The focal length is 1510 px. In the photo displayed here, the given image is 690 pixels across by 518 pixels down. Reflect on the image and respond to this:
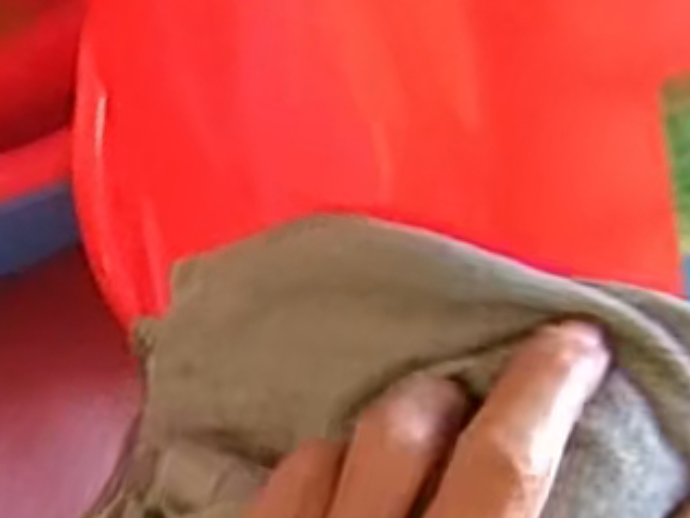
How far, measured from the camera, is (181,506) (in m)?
0.394

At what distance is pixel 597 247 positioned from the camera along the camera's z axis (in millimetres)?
446

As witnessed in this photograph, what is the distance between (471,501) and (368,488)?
2.4cm

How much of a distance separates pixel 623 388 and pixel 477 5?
12.0cm

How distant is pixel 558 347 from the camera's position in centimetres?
35.4

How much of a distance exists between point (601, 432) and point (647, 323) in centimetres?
3.1

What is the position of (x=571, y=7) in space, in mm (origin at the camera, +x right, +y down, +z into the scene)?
(63, -70, 425)

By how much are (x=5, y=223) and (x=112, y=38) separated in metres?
0.440

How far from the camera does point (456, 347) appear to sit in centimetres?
38.3

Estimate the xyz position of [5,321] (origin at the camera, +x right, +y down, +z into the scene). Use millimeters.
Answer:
(-211, 39, 937)

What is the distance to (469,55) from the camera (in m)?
0.425

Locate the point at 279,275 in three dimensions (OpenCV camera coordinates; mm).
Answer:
(-17, 4, 393)

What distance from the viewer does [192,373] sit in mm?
417

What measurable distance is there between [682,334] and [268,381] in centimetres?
10.8

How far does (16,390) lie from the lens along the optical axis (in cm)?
92.7

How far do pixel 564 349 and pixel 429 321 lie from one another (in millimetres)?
41

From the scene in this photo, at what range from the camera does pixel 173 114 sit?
17.78 inches

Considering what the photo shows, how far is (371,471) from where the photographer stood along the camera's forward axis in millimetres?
341
